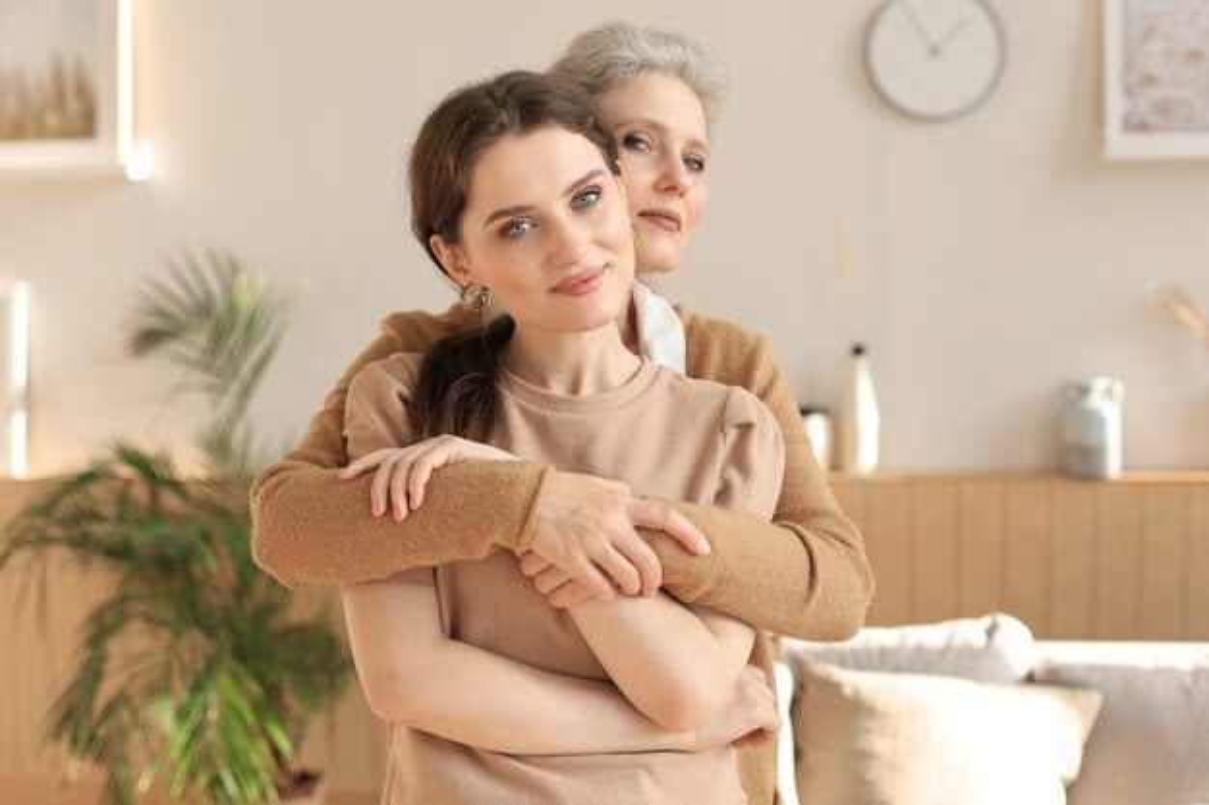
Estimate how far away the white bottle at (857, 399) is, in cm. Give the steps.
Endpoints: (859, 342), (859, 473)
Physical size: about 35.0 cm
Apparent size = 473 - 342 = 131 px
Focal length: about 1490 px
Depth = focal length * physical size / apparent size = 1490 * 35.0 / 131 = 398.1 cm
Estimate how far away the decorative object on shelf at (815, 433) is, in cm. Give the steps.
Endpoints: (807, 404), (828, 468)
Physical size: about 17.9 cm
Apparent size = sqrt((828 - 807)^2 + (468 - 404)^2) = 67 px
Depth = focal length * physical size / apparent size = 1490 * 17.9 / 67 = 398.1 cm
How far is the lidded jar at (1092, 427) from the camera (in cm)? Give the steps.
Endpoints: (1095, 376), (1091, 477)
Physical size: about 26.5 cm
Apparent size = sqrt((1095 - 1091)^2 + (477 - 376)^2) = 101 px
Depth = focal length * physical size / apparent size = 1490 * 26.5 / 101 = 390.9 cm
